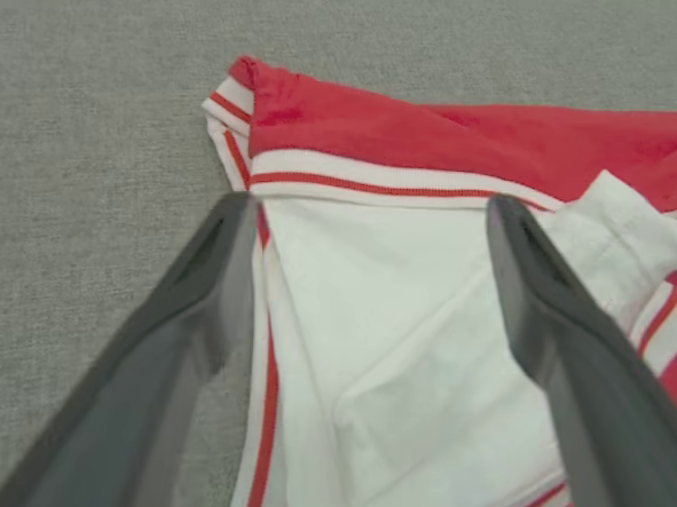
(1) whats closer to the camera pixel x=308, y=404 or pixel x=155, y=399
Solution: Pixel x=155, y=399
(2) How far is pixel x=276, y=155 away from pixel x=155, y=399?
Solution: 12.8 cm
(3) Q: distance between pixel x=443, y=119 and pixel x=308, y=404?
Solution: 11.7 cm
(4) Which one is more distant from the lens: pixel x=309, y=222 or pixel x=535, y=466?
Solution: Pixel x=309, y=222
